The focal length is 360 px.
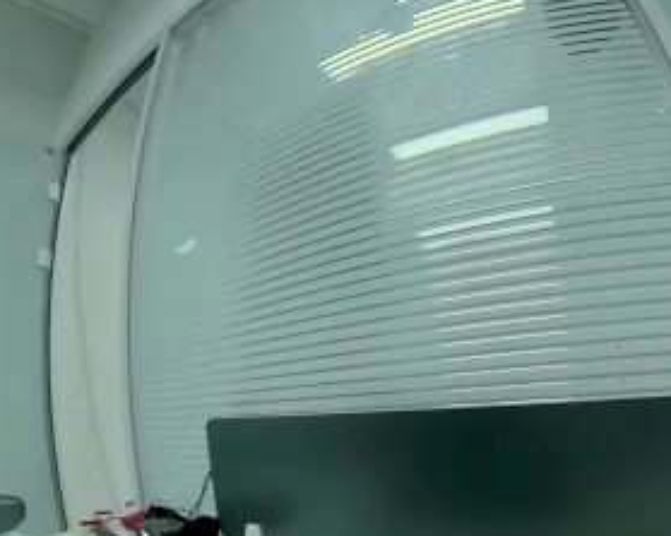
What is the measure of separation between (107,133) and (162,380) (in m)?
1.249

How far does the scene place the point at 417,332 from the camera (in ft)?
1.653

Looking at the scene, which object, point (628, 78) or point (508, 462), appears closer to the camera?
point (508, 462)

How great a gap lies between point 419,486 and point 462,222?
37.5cm

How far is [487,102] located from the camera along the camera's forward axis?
54.9 centimetres

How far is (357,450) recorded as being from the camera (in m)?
0.460

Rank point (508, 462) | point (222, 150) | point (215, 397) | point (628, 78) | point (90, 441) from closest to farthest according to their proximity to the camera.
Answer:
point (508, 462) < point (628, 78) < point (215, 397) < point (222, 150) < point (90, 441)

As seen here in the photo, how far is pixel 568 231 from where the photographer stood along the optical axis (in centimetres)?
42.6

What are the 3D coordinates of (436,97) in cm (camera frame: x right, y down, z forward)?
(15.7, -29.3, 60.3)

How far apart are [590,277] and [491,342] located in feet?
0.505

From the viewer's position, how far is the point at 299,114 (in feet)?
2.548

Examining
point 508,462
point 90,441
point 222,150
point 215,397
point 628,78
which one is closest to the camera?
point 508,462

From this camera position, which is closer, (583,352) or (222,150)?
(583,352)

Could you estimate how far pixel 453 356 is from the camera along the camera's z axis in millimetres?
464

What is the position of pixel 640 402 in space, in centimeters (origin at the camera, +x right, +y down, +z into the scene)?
(32.5, 12.4, 28.3)

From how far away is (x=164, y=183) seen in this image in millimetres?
1012

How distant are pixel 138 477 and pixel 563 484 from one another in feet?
3.237

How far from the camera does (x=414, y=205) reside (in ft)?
1.856

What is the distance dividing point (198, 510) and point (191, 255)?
567mm

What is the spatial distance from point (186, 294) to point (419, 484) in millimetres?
658

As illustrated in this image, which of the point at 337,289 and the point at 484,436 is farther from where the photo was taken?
the point at 337,289

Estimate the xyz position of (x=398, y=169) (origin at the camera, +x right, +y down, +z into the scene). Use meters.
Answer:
(0.097, -0.162, 0.602)

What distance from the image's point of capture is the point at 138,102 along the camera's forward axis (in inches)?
57.13
